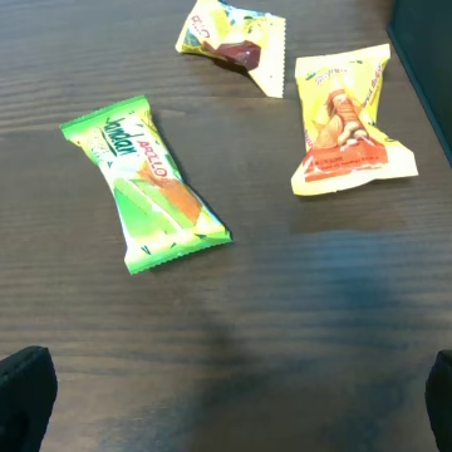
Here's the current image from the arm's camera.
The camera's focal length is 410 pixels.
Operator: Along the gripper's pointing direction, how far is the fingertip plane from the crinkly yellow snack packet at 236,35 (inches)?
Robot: 9.8 in
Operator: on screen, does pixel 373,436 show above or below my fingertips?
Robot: below
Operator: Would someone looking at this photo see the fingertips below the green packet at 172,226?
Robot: yes
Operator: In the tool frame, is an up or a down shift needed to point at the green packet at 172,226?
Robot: down
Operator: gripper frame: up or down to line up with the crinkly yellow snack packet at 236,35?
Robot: up
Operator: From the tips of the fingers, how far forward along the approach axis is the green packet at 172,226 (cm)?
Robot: 12.0 cm
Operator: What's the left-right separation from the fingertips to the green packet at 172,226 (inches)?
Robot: left 1.3 in
